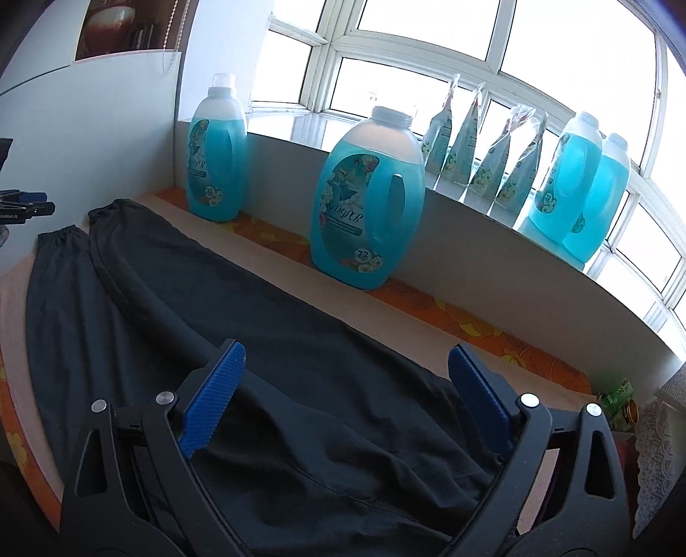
pixel (209, 288) or pixel (293, 455) in front: pixel (293, 455)
closest to lens, pixel (455, 180) or pixel (215, 256): pixel (215, 256)
camera range to pixel (461, 254) (centimetres): 41.4
sensor-to-pixel (473, 156) distance (centimetres): 46.1
estimated depth of pixel (553, 371) (centimetres): 37.0
pixel (215, 256) / pixel (209, 288) distance (centimetres): 7.1
